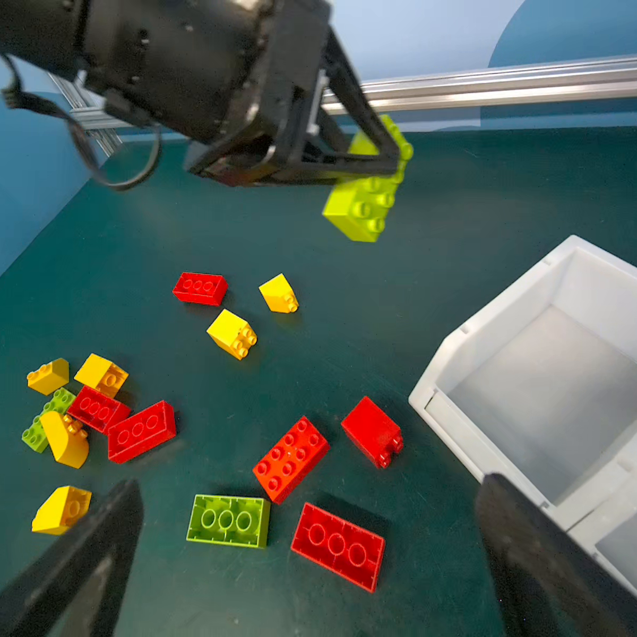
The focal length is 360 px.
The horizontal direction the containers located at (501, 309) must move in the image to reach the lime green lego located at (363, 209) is left.
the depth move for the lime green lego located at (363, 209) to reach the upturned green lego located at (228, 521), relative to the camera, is farther
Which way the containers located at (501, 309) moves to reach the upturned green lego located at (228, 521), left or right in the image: left.
